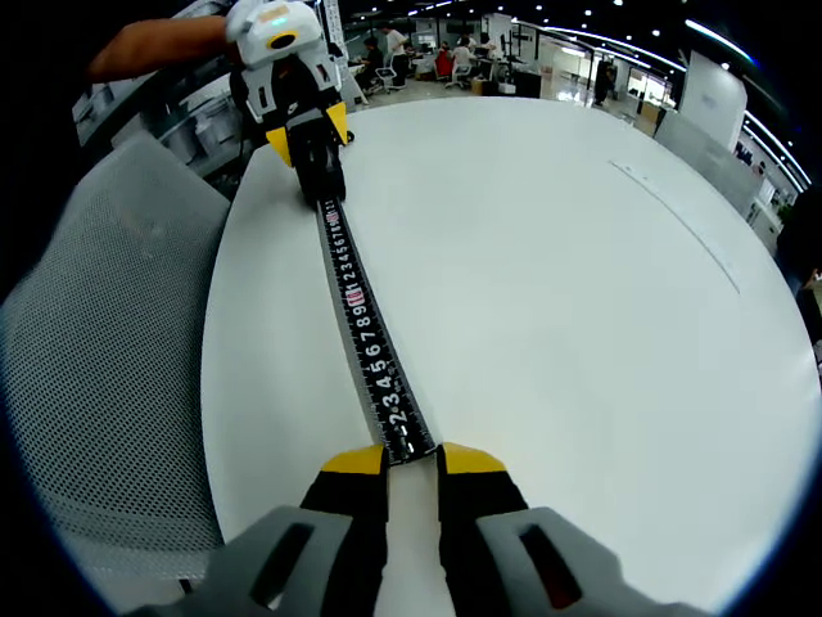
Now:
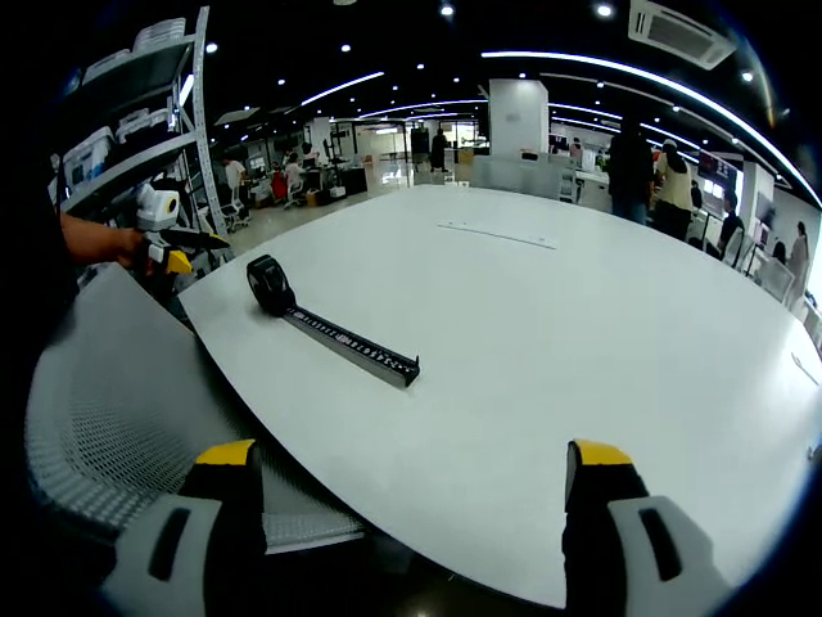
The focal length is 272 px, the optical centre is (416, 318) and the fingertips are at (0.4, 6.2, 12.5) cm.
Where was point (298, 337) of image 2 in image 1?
[314, 254]
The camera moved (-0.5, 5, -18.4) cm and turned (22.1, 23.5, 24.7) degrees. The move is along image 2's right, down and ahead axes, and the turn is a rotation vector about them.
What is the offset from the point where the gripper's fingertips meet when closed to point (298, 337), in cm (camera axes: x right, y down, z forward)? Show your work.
In image 1: (314, 254)
Lens distortion: small
Without the rotation = (314, 254) rotated by (-22.1, -23.5, -24.7) degrees = (152, 451)
Disparity in x = 152 - 298 = -146 px
Pixels from centre = 152 - 416 = -264 px
Depth = (focal length * move right - pixels from centre * move ahead) / disparity = (272 * (-0.5) - (-264) * (-18.4)) / (-146) = (-136 - 4857.6) / (-146) = -4993.6 / (-146) = 34.2 cm
Right of the camera ≈ -15.9 cm
Down from the camera ≈ 2.5 cm
Offset = (right, down, depth) - fingertips = (-15.9, 2.5, 34.2) - (0.4, 6.2, 12.5) = (-16.3, -3.7, 21.7) cm
Between the fingers? no
